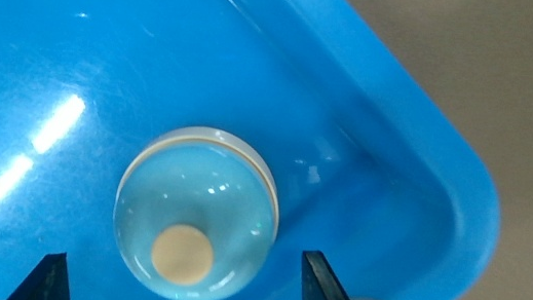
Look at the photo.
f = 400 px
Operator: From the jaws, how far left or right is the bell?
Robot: right 6 mm
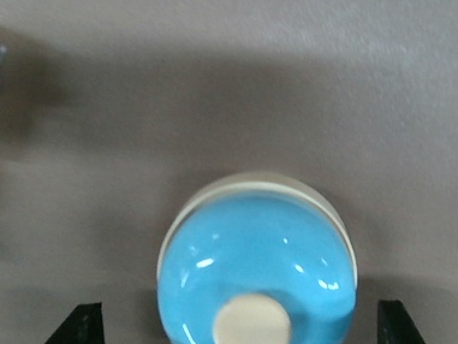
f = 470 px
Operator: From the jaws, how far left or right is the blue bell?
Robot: right 7 mm
